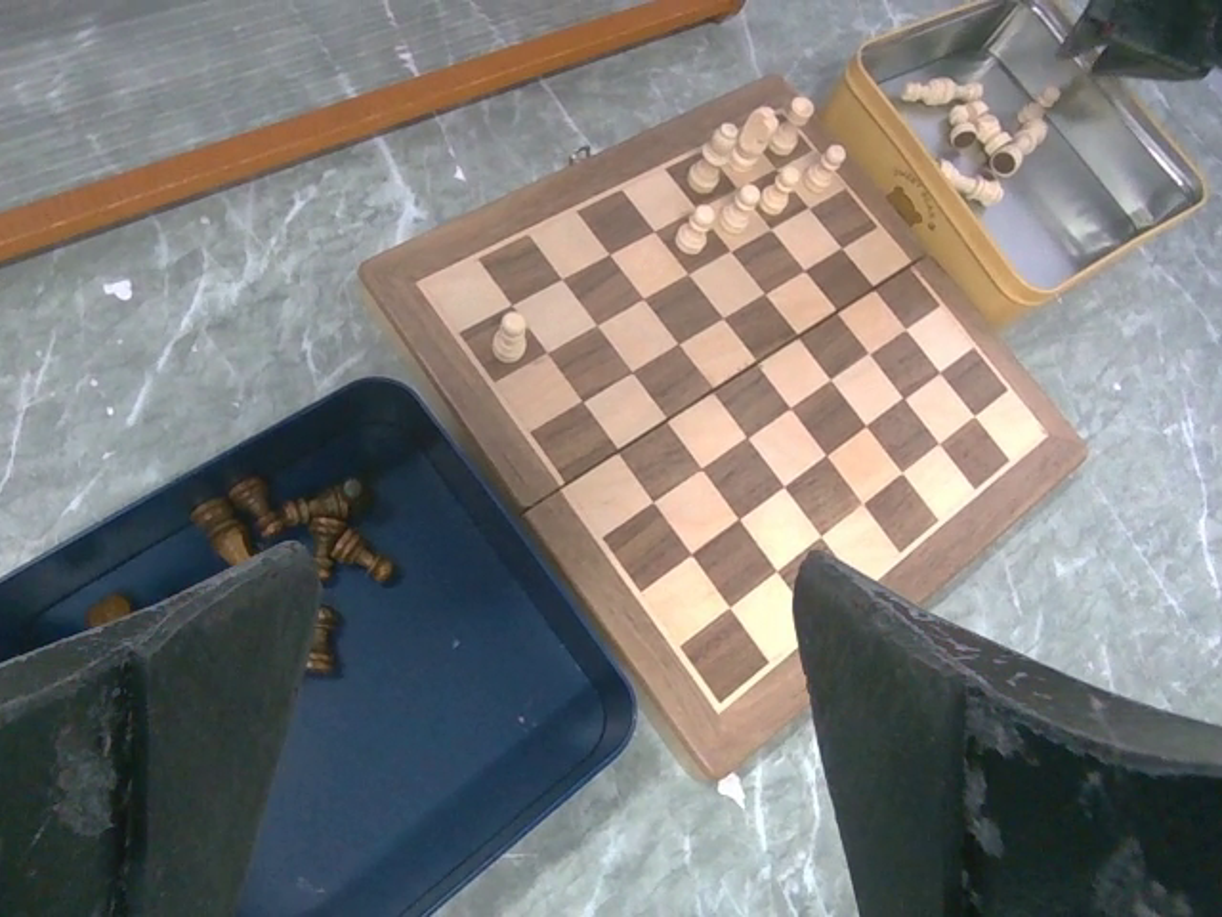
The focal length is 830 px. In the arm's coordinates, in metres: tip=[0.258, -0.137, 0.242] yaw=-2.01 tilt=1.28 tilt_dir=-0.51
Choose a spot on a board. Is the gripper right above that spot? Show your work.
Board: at (764, 405)
Going straight down, the gripper lands at: (449, 695)
Offset right in the image ≈ 0.146 m
Offset up in the image ≈ 0.144 m
Image right, in the arm's axes = (cos(yaw), sin(yaw)) = (cos(-2.01), sin(-2.01)) = (-0.425, -0.905)
Image up, in the arm's axes = (-sin(yaw), cos(yaw)) = (0.905, -0.425)
Move = offset right · image right + offset up · image up = 0.146 · (-0.425, -0.905) + 0.144 · (0.905, -0.425) = (0.068, -0.193) m
New position = tip + move = (0.258, -0.137) + (0.068, -0.193) = (0.326, -0.330) m
Length of the move = √(0.068² + (-0.193)²) = 0.205 m
Lined up (within 0.02 m)? 0.205 ≥ 0.02, so no
